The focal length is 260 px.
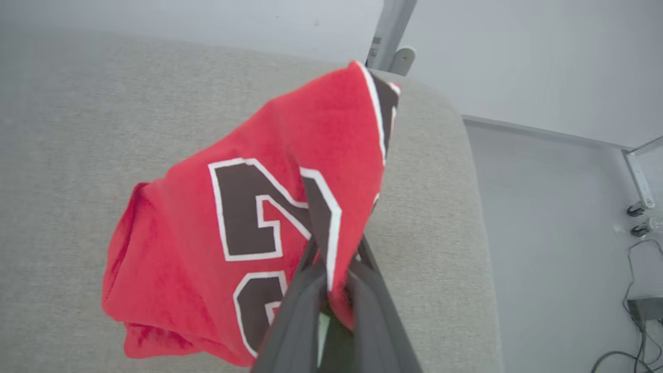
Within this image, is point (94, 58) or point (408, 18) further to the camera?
point (408, 18)

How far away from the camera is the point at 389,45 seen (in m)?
0.559

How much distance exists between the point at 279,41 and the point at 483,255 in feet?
1.565

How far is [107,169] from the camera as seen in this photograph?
23.6 cm

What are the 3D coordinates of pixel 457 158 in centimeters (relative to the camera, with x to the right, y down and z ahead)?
(16.4, -3.3, 33.1)

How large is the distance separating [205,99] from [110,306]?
0.218m

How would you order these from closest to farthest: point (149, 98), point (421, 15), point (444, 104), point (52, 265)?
point (52, 265) < point (149, 98) < point (444, 104) < point (421, 15)

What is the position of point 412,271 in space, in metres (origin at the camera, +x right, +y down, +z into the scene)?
(0.081, 0.086, 0.253)

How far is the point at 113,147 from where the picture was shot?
24.6cm

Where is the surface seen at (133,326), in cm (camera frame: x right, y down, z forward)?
(-13.8, 10.0, 17.4)

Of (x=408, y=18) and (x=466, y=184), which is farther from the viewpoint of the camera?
(x=408, y=18)

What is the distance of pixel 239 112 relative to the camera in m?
0.289

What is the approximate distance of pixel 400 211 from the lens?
0.278 m

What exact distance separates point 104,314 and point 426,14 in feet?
2.083

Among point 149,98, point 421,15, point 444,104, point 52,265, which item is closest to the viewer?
point 52,265

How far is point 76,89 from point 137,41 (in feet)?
0.313

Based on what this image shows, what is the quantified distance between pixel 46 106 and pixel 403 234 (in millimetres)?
396

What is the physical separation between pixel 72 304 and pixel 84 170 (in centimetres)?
11.7

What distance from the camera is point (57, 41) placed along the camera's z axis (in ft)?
0.973

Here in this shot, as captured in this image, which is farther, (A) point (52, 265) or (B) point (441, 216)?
(B) point (441, 216)

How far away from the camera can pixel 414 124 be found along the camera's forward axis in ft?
1.116

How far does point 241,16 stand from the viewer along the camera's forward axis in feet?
1.419

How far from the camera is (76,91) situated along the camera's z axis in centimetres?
26.6
